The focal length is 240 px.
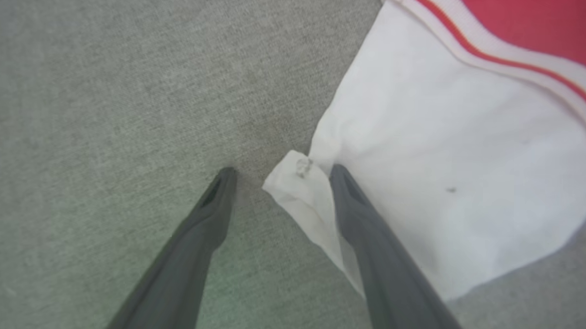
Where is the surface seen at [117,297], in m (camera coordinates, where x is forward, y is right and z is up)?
(0.102, -0.076, -0.058)

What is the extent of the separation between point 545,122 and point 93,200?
19.9cm

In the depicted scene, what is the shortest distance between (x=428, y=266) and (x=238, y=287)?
0.078m

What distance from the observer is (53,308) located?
0.342 feet

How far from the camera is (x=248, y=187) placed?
0.100 metres

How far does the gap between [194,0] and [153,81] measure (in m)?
0.042

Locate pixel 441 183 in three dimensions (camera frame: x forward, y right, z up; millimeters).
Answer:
(97, 62, -8)

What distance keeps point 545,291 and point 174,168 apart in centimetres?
16.9

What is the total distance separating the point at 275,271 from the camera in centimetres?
9.9

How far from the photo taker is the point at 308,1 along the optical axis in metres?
0.102

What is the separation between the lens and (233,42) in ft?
0.337

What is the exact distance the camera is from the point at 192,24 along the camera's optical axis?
104 millimetres

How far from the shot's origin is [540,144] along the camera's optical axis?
9.4cm

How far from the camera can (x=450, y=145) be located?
3.87 inches

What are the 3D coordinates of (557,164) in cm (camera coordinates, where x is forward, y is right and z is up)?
(9.3, 11.1, 0.0)

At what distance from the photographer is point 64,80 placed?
10.8 centimetres

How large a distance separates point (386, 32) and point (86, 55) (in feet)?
0.455

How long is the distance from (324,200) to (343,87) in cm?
4.8
